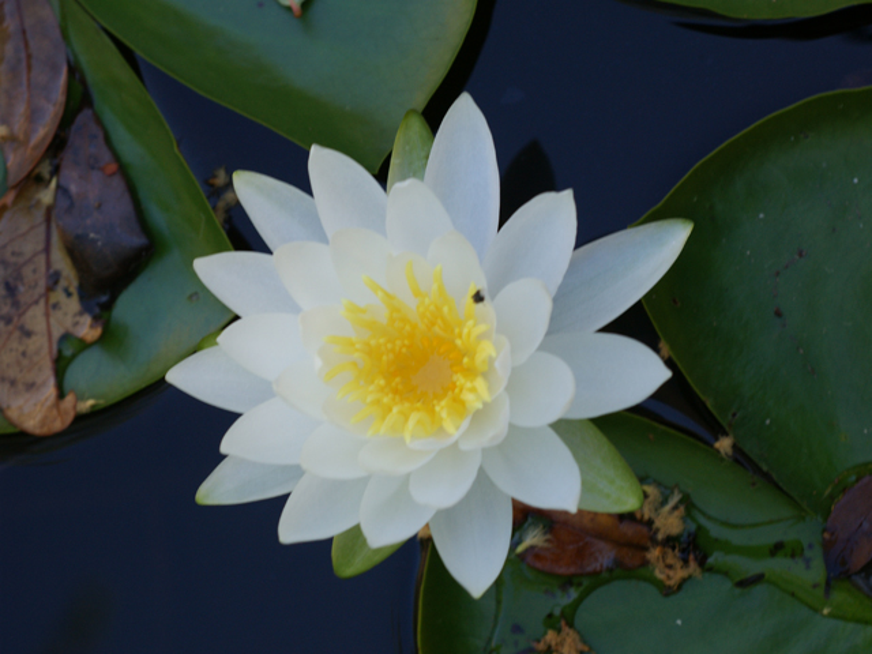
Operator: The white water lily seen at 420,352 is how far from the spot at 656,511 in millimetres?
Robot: about 89 millimeters
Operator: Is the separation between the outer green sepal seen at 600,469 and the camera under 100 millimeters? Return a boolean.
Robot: false
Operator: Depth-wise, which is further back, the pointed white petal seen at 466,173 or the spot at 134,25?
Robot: the spot at 134,25
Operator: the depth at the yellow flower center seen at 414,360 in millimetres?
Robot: about 186 millimeters
